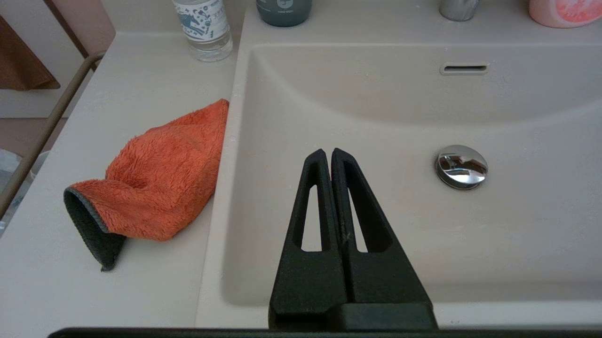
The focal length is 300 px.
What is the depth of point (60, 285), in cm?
32.0
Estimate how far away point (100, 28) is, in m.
0.599
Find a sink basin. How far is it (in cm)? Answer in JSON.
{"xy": [500, 240], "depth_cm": 35.5}
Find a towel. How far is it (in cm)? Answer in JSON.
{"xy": [143, 203], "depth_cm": 27.2}
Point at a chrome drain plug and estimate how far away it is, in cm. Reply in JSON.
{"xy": [461, 165], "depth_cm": 41.2}
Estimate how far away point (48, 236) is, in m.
0.356
